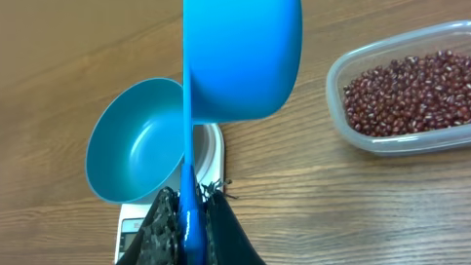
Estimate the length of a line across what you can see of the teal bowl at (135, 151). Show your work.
True size ~ 15.6 cm
Edges: (135, 85), (135, 202)
Apparent size = 202 - 85 = 117 px
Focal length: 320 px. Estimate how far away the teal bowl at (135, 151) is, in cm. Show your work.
Distance from the camera = focal length * true size / apparent size = 320 * 15.6 / 117 = 42.7 cm
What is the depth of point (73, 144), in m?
0.62
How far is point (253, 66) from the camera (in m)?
0.10
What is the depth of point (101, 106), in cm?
63.8
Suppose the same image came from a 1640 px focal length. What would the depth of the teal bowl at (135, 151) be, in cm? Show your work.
Distance from the camera = focal length * true size / apparent size = 1640 * 15.6 / 117 = 218.7 cm
